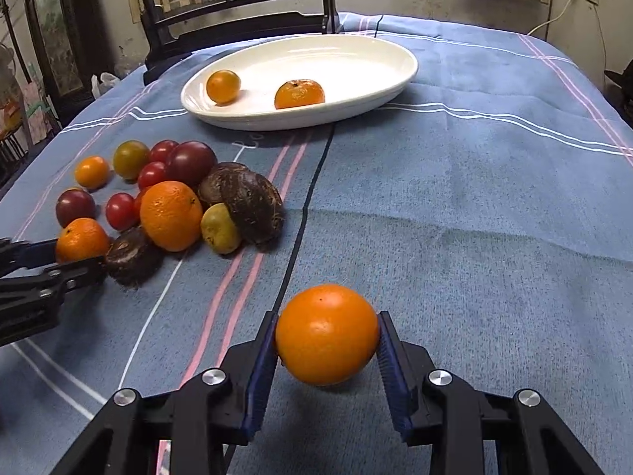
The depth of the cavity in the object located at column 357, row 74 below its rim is 30 millimetres.
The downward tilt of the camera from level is 50 degrees.
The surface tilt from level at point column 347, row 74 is 3 degrees.
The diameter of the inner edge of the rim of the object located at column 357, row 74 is 249 millimetres.
